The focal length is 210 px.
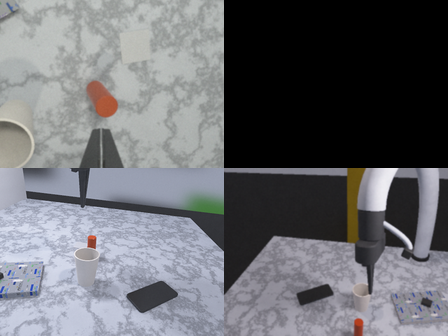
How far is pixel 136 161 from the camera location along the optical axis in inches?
16.70

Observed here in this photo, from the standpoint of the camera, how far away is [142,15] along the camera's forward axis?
0.353m

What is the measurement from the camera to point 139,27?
1.169ft

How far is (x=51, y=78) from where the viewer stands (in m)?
0.339

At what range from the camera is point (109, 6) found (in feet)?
1.098

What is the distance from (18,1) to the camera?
0.982 ft

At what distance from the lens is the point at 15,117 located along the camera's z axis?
25.1 centimetres

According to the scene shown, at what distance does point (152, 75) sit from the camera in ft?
1.263

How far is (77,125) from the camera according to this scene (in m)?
0.371
